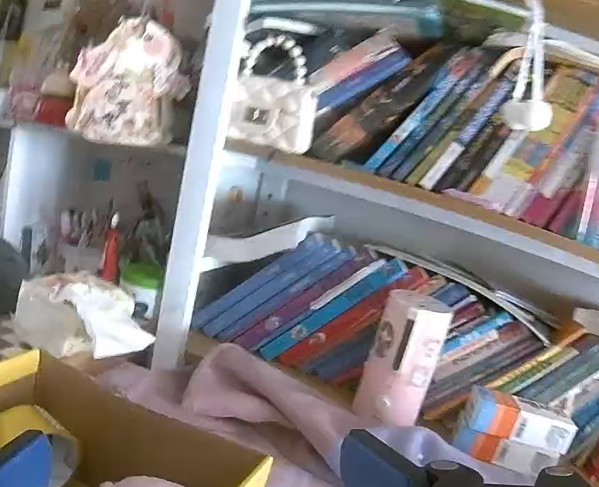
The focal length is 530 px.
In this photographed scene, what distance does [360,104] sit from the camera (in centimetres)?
66.6

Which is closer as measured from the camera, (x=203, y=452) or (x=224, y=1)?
(x=203, y=452)

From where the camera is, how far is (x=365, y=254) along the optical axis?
691 millimetres

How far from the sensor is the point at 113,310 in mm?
576

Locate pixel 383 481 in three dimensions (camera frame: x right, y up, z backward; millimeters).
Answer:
(19, -49, -102)

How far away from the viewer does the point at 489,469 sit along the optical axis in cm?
54.4

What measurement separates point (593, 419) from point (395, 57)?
20.97 inches

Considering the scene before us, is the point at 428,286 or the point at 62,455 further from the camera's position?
the point at 428,286

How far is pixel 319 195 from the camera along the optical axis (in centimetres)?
88.3

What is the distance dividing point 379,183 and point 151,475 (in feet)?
1.323

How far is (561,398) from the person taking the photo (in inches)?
24.21

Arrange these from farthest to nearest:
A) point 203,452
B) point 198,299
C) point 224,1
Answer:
1. point 198,299
2. point 224,1
3. point 203,452

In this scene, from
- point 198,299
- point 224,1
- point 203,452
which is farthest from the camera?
point 198,299

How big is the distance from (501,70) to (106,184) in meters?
0.780

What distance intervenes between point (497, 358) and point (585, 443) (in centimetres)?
18.5

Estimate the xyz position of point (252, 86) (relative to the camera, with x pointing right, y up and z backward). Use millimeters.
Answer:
(-53, 197, -639)

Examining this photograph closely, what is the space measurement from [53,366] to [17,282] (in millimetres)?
363

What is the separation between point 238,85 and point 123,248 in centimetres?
41.0

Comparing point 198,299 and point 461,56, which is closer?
point 461,56

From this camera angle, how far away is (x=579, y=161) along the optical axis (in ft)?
1.943

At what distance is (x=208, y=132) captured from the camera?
638 mm

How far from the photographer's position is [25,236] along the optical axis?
88.6 cm

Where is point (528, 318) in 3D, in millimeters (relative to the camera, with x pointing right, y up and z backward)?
(299, -86, -630)
